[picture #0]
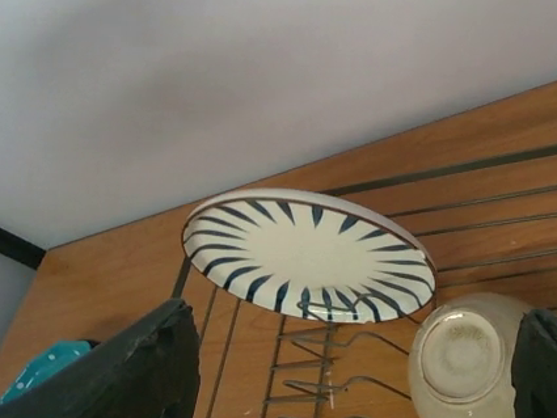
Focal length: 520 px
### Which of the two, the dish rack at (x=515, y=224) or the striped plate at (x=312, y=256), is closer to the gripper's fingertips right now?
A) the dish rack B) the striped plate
B)

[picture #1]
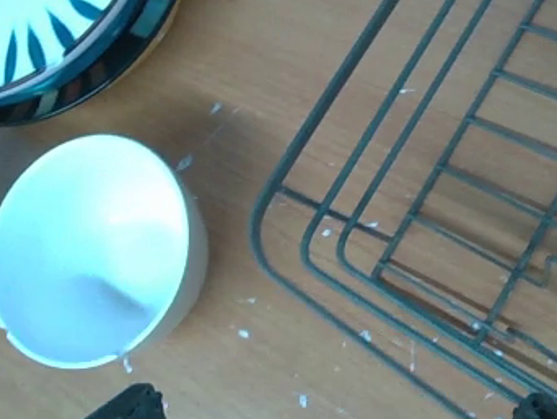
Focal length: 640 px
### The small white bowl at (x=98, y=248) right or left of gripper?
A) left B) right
A)

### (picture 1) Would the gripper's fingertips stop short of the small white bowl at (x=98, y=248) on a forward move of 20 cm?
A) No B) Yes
B)

